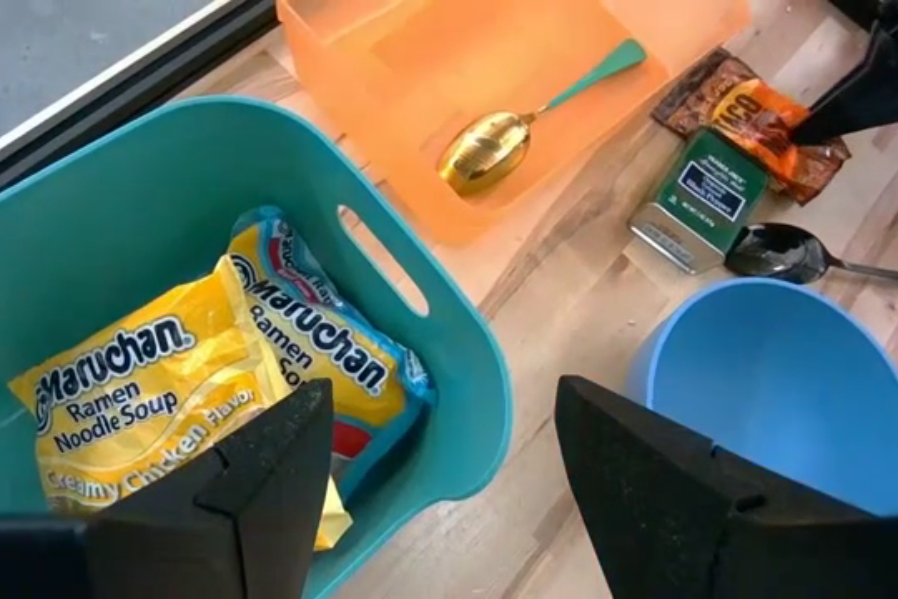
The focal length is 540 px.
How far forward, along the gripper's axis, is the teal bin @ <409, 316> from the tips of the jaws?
Looking down the gripper's axis, the fingertips are behind the teal bin @ <409, 316> by 5.1 inches.
